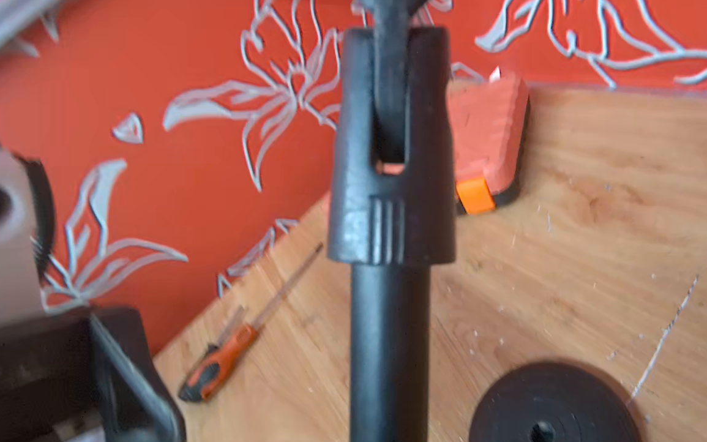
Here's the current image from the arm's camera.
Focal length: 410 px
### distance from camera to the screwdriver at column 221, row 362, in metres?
about 0.539 metres

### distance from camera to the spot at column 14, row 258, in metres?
about 0.194 metres

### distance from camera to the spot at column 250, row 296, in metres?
about 0.655 metres

